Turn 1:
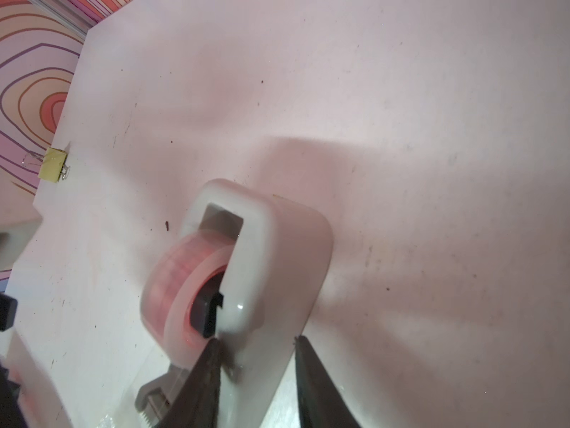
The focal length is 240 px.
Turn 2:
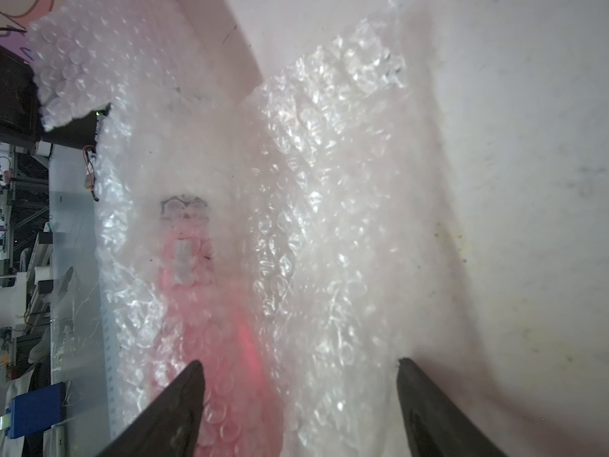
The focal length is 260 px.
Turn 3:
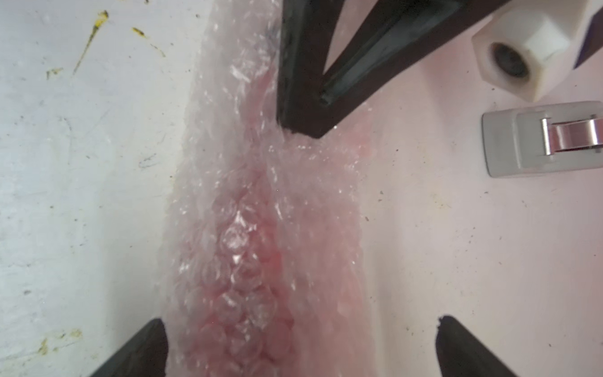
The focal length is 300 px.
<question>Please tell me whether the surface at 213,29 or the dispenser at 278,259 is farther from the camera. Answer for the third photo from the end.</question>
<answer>Comparing the dispenser at 278,259 and the surface at 213,29, the more distant object is the surface at 213,29.</answer>
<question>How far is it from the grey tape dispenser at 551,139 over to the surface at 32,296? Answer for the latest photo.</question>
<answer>A string stretched from the grey tape dispenser at 551,139 to the surface at 32,296 would measure 32.7 cm.</answer>
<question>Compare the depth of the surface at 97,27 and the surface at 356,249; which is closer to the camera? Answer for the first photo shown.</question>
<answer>Of the surface at 97,27 and the surface at 356,249, the camera is closer to the surface at 356,249.</answer>
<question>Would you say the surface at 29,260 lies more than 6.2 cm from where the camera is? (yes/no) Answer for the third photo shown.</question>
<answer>yes</answer>
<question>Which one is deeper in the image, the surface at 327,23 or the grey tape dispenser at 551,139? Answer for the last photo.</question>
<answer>For the grey tape dispenser at 551,139 versus the surface at 327,23, the deeper object is the grey tape dispenser at 551,139.</answer>
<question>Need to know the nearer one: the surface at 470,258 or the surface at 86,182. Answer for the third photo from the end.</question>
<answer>Between the surface at 470,258 and the surface at 86,182, the one that comes first in depth is the surface at 470,258.</answer>
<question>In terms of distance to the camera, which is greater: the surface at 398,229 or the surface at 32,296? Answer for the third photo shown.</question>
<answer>When the surface at 398,229 and the surface at 32,296 are compared by camera distance, the farther is the surface at 398,229.</answer>
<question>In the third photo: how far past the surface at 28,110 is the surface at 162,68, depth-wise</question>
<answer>The difference in camera distance, the surface at 162,68 minus the surface at 28,110, is 2.2 cm.</answer>
